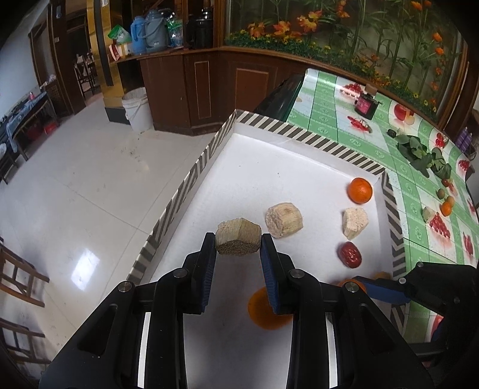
Question: Say the dark red date is blown leftward. Does it drift toward the edge or the middle of the image?
Answer: the middle

Question: Starting at the dark red date in the picture, which horizontal direction leads toward the beige cut chunk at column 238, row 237, left or right?
Answer: left

